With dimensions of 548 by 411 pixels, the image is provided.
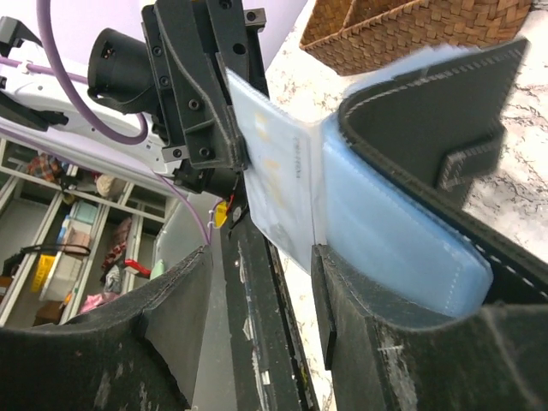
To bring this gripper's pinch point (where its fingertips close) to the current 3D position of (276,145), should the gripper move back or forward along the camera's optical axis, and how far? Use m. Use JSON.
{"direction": "back", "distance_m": 0.025}

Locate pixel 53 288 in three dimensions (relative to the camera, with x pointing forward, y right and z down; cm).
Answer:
(213.7, -143.8, 51.6)

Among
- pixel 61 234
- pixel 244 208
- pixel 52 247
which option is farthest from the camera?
pixel 61 234

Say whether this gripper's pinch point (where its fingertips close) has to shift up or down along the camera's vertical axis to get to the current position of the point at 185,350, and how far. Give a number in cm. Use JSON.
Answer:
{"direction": "down", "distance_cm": 2.5}

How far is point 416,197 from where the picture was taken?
96 mm

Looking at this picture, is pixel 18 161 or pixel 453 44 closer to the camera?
pixel 453 44

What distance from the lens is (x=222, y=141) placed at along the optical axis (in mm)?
164

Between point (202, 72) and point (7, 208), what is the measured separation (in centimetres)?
297.7

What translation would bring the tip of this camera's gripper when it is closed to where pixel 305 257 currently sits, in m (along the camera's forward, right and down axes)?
(0.002, 0.019, 0.003)

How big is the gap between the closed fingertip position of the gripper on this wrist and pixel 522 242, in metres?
0.19

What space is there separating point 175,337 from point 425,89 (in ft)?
0.40

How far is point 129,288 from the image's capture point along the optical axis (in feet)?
7.65

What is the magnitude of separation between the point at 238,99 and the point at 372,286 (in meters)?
0.09

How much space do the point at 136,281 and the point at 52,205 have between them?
877 millimetres

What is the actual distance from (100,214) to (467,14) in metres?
2.90

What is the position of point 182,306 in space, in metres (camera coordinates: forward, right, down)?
(0.102, -0.029, 0.030)

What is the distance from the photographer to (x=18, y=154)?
8.029 ft

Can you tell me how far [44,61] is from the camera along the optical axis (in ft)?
1.19

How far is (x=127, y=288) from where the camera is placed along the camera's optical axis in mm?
2344

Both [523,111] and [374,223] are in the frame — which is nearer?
[374,223]

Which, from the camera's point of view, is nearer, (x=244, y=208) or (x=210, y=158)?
(x=210, y=158)

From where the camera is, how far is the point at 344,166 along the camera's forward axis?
106 mm

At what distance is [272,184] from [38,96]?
358mm

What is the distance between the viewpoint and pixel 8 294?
191.5cm

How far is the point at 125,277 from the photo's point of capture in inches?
95.73

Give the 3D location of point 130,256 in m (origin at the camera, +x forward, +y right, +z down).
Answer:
(2.670, -1.168, 0.387)

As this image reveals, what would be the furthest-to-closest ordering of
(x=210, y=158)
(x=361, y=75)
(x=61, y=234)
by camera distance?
(x=61, y=234), (x=361, y=75), (x=210, y=158)
